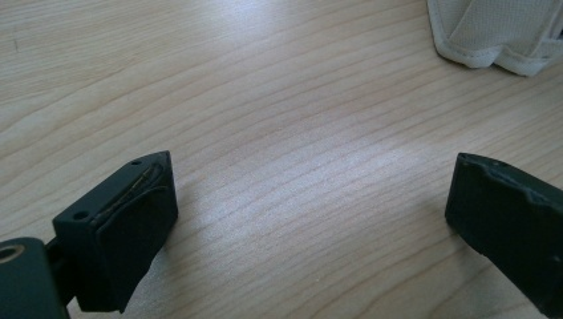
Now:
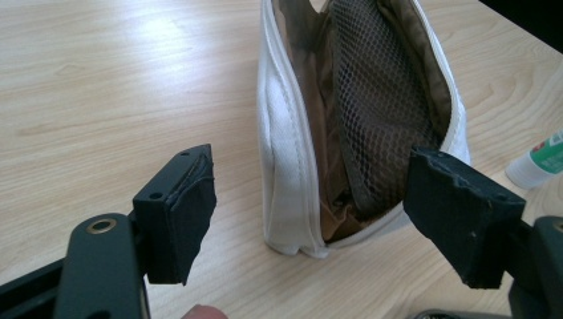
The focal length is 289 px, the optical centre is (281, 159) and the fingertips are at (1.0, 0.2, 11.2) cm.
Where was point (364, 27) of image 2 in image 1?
out of view
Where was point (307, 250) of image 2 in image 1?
[513, 56]
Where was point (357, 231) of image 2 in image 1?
out of view
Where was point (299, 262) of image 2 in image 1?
[493, 81]
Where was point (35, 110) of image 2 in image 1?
out of view
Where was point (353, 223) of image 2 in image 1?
out of view
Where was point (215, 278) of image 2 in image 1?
[373, 92]
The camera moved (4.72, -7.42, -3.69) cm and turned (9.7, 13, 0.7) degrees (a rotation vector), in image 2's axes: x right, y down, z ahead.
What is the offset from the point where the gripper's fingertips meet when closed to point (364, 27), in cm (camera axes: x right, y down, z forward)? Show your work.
Same point in image 1: out of view, so can't triangulate
Estimated depth ~ 17.3 cm
Right of the camera = (x - centre x) * depth / focal length = (364 - 281) * 17.3 / 289 = 5.0 cm
Down from the camera = (y - centre y) * depth / focal length = (27 - 159) * 17.3 / 289 = -7.9 cm
From the fingertips = (right, down, depth) - fingertips = (5.0, -7.9, 17.3) - (1.0, 0.2, 11.2) = (4.0, -8.1, 6.1) cm
Between the fingers? no
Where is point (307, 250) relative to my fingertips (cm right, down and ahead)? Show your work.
Same point in image 1: (513, 56)
Lens distortion: small
With the camera's turn undone = (513, 56) rotated by (-9.7, -13, -0.7) degrees = (413, 116)
Disparity in y = 116 - 250 = -134 px
Pixels from centre = 116 - 159 = -43 px
Depth = (focal length * move down - pixels from centre * move ahead) / disparity = (289 * (-7.42) - (-43) * (-3.69)) / (-134) = (-2144.38 - 158.67) / (-134) = -2303.05 / (-134) = 17.2 cm
Right of the camera = (x - centre x) * depth / focal length = (307 - 281) * 17.2 / 289 = 1.5 cm
Down from the camera = (y - centre y) * depth / focal length = (250 - 159) * 17.2 / 289 = 5.4 cm
From the fingertips = (right, down, depth) - fingertips = (1.5, 5.4, 17.2) - (1.0, 0.2, 11.2) = (0.5, 5.2, 6.0) cm
Between the fingers? no
